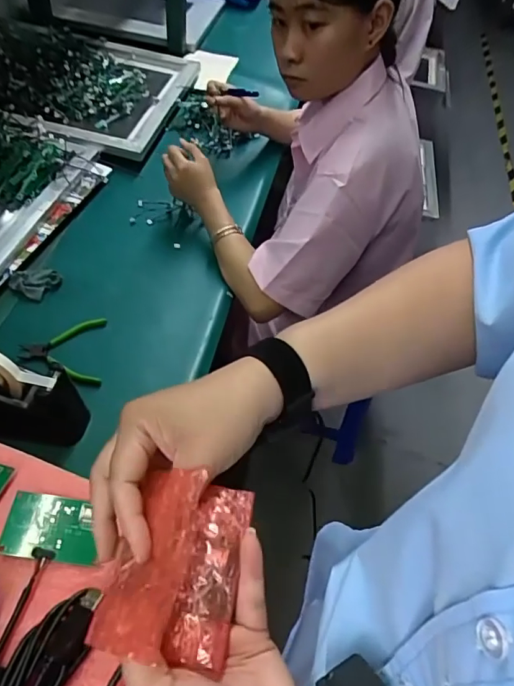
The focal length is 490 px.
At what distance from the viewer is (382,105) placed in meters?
0.742

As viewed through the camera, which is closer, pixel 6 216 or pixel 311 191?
pixel 311 191

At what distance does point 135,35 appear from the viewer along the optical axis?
1173 millimetres

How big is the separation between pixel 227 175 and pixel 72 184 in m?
0.308

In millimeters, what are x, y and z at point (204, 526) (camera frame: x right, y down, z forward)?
(-32, 111, 292)

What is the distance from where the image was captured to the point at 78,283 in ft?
2.476

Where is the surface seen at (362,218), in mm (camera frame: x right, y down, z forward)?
(156, -186, 740)

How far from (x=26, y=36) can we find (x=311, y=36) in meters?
0.731

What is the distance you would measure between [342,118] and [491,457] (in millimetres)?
667

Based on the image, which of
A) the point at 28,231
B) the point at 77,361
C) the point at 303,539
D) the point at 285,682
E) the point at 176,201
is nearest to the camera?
the point at 285,682

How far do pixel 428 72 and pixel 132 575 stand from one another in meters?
2.520

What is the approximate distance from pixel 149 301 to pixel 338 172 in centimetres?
34.2

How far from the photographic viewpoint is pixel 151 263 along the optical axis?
809 millimetres

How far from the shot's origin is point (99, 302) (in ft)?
2.438

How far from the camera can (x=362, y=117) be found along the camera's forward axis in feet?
2.344

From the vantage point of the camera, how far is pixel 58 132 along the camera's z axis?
35.49 inches

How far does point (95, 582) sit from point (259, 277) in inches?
19.61

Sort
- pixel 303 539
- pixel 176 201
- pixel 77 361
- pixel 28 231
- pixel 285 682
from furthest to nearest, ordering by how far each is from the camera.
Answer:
pixel 303 539, pixel 176 201, pixel 28 231, pixel 77 361, pixel 285 682

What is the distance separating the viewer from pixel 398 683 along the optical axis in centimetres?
23.3

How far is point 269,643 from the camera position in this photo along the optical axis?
0.272 m

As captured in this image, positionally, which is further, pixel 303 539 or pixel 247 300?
pixel 303 539

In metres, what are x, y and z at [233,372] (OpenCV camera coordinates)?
(-0.016, 0.019, 0.315)

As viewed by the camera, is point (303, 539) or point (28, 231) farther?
point (303, 539)
